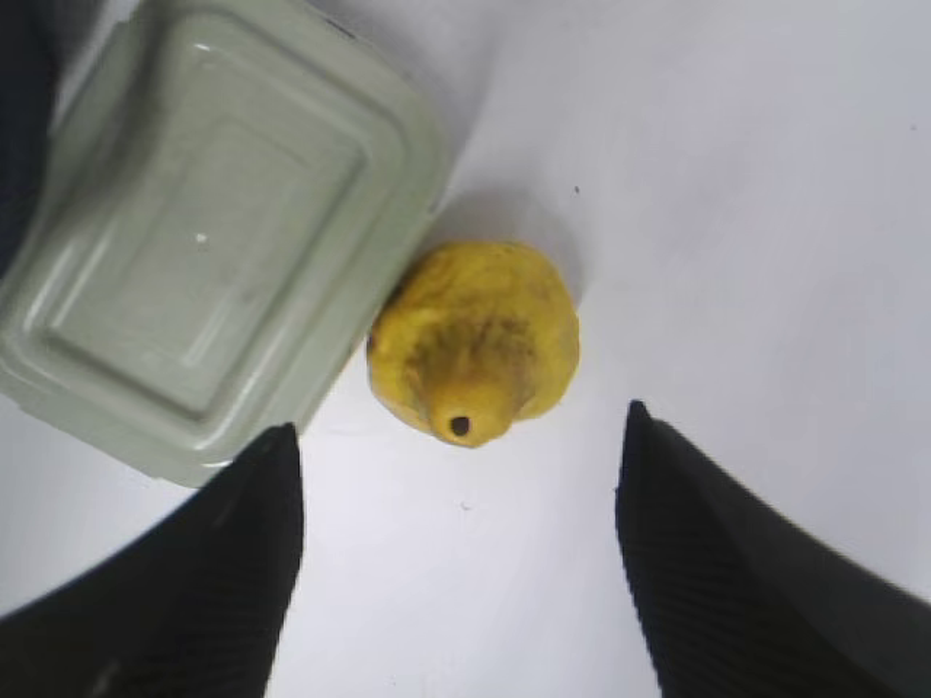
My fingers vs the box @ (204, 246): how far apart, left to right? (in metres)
left: 0.074 metres

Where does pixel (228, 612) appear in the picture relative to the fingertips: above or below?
below

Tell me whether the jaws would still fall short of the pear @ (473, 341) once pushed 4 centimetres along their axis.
yes

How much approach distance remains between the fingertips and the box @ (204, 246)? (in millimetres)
104 millimetres

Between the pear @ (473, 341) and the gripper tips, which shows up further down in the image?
the gripper tips

